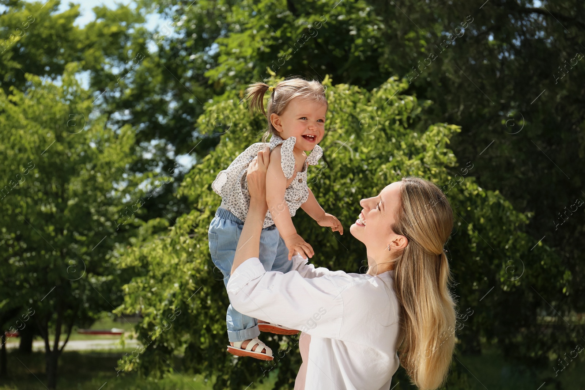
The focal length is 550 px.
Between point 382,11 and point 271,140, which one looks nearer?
point 271,140

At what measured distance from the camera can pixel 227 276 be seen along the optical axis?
2.21m

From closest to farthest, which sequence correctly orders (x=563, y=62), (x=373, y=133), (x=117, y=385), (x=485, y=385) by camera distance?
(x=373, y=133), (x=563, y=62), (x=485, y=385), (x=117, y=385)

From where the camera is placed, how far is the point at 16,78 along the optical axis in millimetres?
14891

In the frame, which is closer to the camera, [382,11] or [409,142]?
[409,142]

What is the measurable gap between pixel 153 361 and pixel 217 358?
2.79 ft

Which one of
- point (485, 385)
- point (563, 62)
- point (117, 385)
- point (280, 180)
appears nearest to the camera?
point (280, 180)

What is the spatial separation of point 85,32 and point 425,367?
53.9 ft

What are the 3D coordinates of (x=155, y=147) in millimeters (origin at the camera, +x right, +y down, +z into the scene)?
(-3424, -1201, 13859)

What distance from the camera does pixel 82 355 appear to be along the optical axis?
17.1 metres

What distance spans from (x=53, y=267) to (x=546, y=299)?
344 inches

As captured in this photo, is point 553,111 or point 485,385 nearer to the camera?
point 553,111

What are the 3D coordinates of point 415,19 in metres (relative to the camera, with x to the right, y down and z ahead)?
(1.71, -2.43, 7.67)

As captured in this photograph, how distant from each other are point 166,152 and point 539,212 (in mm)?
8905

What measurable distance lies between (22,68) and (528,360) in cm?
1391

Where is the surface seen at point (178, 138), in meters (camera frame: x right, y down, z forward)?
(-2.65, -1.32, 12.90)

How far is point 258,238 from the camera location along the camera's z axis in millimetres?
1933

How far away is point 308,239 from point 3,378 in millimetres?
11492

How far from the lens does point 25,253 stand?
10703mm

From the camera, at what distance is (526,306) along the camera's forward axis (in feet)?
29.3

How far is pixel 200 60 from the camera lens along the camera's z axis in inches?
462

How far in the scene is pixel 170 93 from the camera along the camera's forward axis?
14586 mm

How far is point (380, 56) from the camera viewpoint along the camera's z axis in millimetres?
8531
